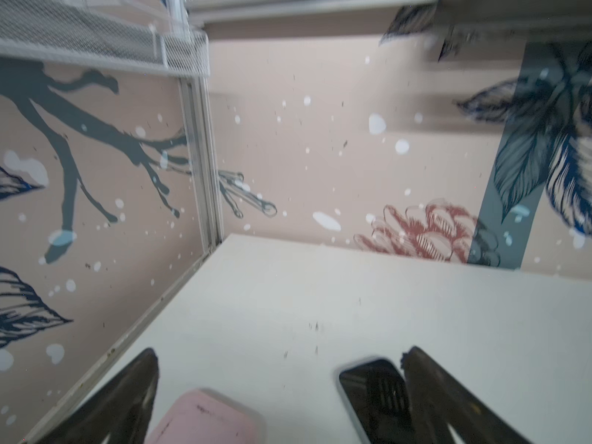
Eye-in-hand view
Q: How far is the spot at pixel column 266, row 319 from the pink rounded-rectangular phone case at pixel column 209, row 419?
A: ~5.9 inches
Q: What's the spatial distance between the spot at pixel column 74, row 169 and the spot at pixel column 116, row 120?
A: They're about 3.7 inches apart.
Q: Which of these two is further from the camera: the spot at pixel column 396, row 150, the pink rounded-rectangular phone case at pixel column 209, row 419?
A: It's the spot at pixel column 396, row 150.
Q: What's the spatial distance between the spot at pixel column 396, row 150 and the spot at pixel column 312, row 412?
A: That's roughly 16.2 inches.
Q: The spot at pixel column 444, row 248 and the spot at pixel column 287, row 179: distance?
A: Just about 13.5 inches.
